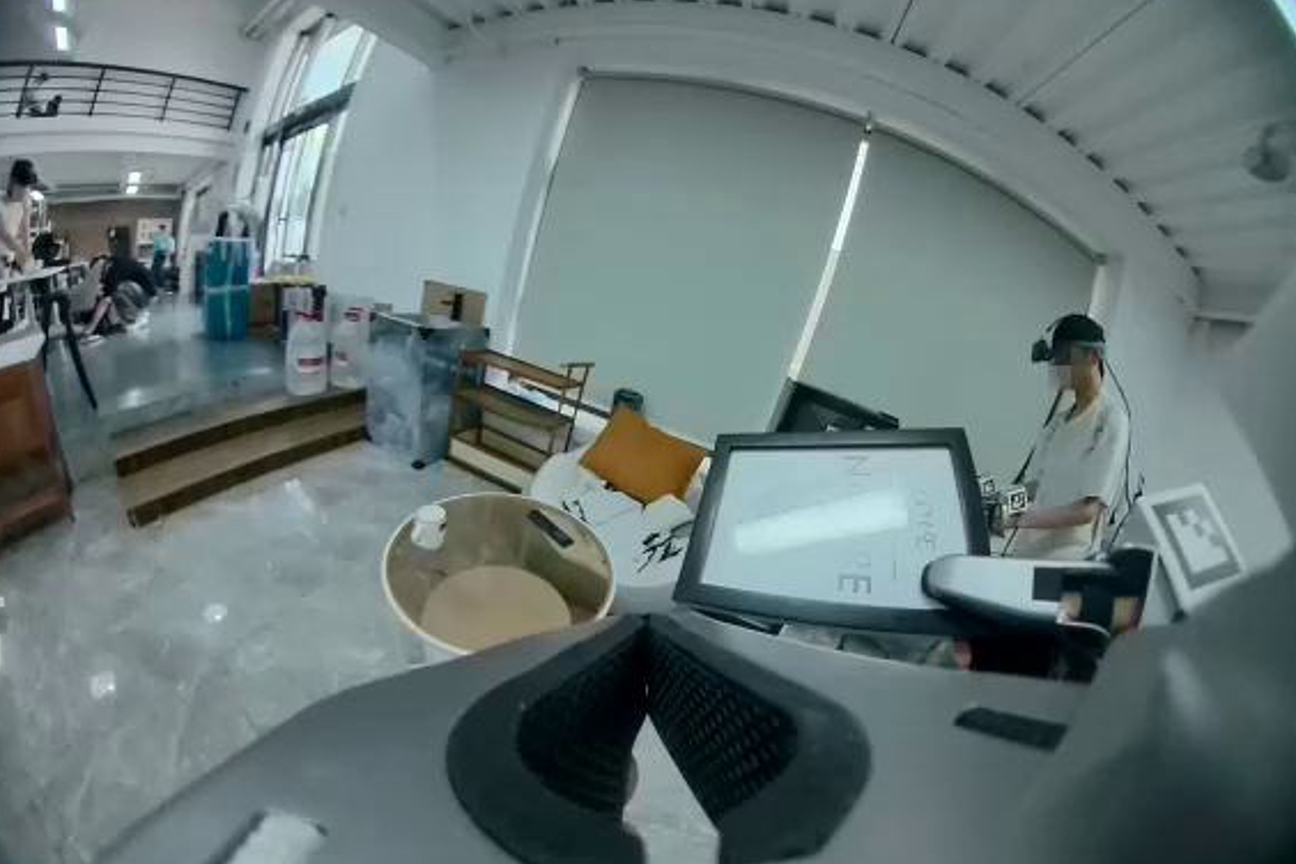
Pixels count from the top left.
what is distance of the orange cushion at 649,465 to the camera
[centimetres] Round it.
173 cm
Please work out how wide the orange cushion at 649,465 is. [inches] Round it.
20 in
